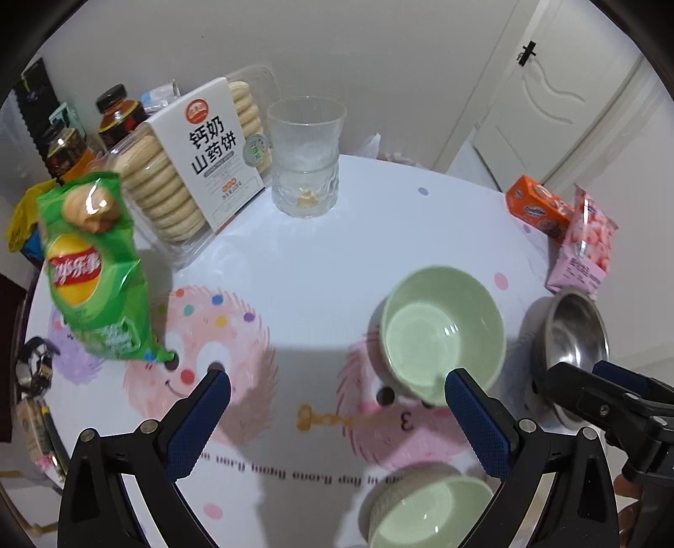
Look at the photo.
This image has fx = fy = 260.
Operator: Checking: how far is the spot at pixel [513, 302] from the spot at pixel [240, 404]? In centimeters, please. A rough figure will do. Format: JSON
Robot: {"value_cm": 33}
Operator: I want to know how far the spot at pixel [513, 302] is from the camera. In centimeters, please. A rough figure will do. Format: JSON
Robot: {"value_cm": 28}
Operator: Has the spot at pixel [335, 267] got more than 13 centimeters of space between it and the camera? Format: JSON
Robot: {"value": true}
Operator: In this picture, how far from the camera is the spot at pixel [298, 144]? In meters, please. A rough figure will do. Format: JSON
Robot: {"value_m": 0.19}
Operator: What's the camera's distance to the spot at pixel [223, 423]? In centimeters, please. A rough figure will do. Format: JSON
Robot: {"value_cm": 20}
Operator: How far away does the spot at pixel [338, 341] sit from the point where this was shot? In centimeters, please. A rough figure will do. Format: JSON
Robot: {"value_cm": 24}
